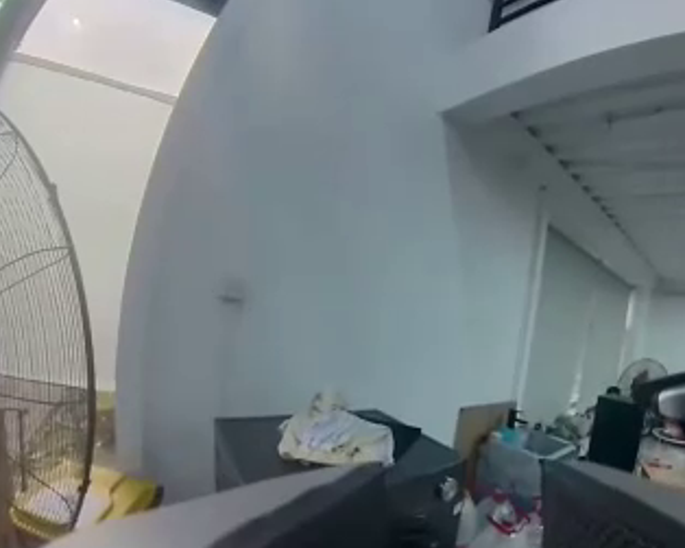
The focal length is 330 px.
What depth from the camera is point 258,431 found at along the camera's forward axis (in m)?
0.926

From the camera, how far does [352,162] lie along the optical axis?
1.466 metres

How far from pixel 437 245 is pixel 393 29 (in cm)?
116.2

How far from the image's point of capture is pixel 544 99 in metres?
1.292

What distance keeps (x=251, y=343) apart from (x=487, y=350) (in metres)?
1.449

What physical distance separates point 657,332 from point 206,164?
19.778 ft

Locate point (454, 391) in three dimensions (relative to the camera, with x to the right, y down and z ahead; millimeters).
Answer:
(639, 707, 1789)

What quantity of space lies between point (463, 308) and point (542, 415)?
199.3cm

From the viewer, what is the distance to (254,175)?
1284 millimetres

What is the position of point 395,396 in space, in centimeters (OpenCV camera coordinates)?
(24.7, 61.8, 158.3)

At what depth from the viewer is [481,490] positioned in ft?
5.685

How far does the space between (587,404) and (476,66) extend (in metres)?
4.195

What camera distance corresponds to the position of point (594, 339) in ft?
10.524

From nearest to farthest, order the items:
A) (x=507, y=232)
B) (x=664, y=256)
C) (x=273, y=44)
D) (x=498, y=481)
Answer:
(x=273, y=44), (x=498, y=481), (x=507, y=232), (x=664, y=256)

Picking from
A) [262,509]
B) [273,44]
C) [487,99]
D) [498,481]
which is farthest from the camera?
[498,481]

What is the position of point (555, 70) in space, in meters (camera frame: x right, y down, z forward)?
(0.837, -0.921, 1.104)

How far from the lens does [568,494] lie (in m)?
0.061

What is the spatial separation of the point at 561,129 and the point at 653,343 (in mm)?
4397

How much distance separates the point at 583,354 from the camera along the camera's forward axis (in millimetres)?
3066

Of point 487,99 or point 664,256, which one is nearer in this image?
point 487,99

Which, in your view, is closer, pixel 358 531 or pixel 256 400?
pixel 358 531

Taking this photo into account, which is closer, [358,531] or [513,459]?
[358,531]

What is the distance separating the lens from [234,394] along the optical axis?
4.078 feet
